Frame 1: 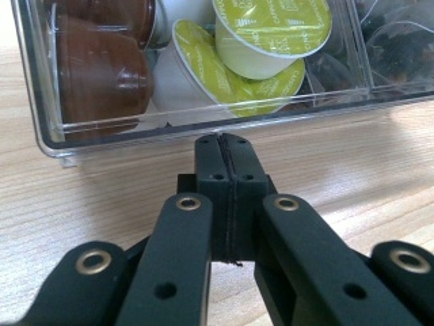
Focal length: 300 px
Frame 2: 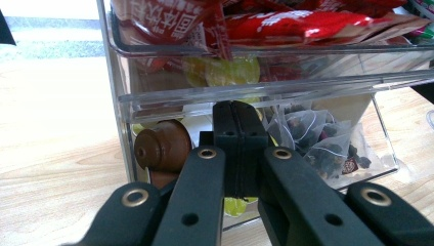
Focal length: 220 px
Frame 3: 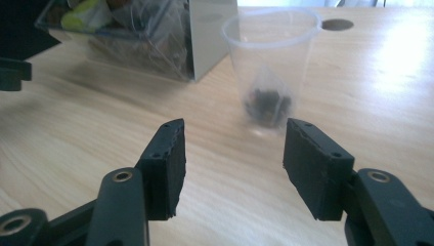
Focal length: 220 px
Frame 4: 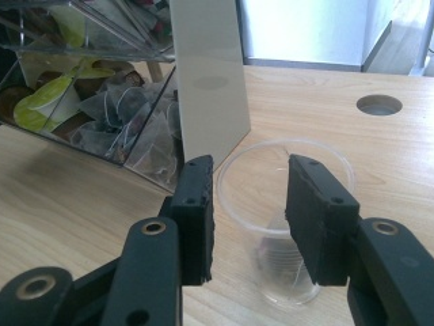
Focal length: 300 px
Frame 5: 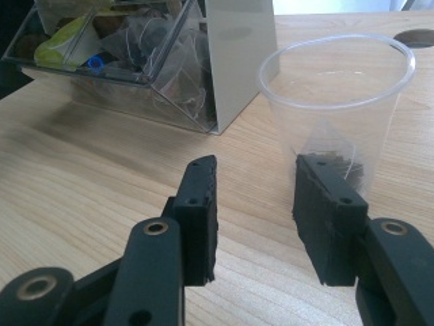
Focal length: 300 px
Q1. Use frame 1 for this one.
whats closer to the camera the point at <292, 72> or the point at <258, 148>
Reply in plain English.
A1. The point at <292, 72>, by the look of it.

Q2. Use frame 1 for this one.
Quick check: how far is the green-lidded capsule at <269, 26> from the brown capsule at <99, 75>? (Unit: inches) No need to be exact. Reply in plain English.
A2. Straight line: 3 inches.

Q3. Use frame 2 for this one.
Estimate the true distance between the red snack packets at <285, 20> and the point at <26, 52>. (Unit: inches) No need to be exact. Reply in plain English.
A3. The distance is about 64 inches.

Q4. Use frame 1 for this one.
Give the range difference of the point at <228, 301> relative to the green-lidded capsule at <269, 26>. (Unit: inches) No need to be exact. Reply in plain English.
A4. The point at <228, 301> is farther by 1 inch.

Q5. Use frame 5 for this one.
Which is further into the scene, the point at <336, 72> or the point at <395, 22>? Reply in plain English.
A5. Probably the point at <395, 22>.

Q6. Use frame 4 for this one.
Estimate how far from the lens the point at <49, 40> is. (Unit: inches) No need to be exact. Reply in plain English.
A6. The camera is 12 inches from the point at <49, 40>.

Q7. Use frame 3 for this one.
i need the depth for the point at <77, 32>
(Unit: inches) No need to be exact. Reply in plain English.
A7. Depth: 11 inches.

